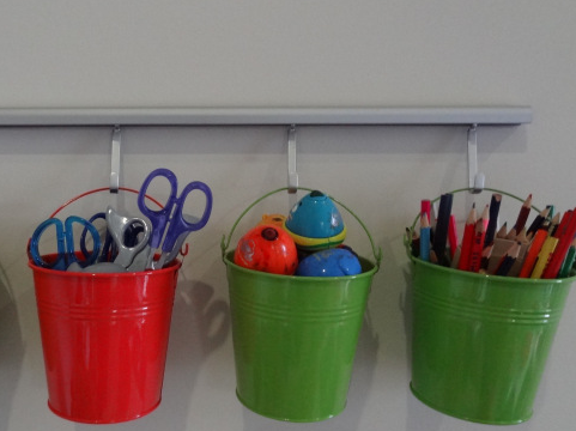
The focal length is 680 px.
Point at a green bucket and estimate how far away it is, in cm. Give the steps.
Pixel: (481, 339)
Edges: (481, 423), (489, 190)
Size in the image = sqrt((489 - 481)^2 + (423 - 190)^2) = 233 px
Real size: about 18.5 cm
Depth = focal length * real size / size in the image = 680 * 18.5 / 233 = 54.0 cm
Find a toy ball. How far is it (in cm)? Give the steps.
Pixel: (329, 263)
Edges: (297, 267), (358, 261)
Size in the image = sqrt((358 - 297)^2 + (267 - 261)^2) = 61 px
Real size: about 4.8 cm
Depth = focal length * real size / size in the image = 680 * 4.8 / 61 = 53.5 cm
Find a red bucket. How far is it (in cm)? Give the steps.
Pixel: (103, 339)
Edges: (101, 423), (105, 188)
Size in the image = sqrt((105 - 101)^2 + (423 - 188)^2) = 235 px
Real size: about 18.8 cm
Depth = focal length * real size / size in the image = 680 * 18.8 / 235 = 54.4 cm
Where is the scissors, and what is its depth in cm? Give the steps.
Pixel: (171, 217)
Edges: (159, 268), (176, 177)
Size in the image = sqrt((176 - 159)^2 + (268 - 177)^2) = 93 px
Real size: about 7.6 cm
Depth = focal length * real size / size in the image = 680 * 7.6 / 93 = 55.6 cm
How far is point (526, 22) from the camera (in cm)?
61.0
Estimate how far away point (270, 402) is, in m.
0.55
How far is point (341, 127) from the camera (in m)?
0.62
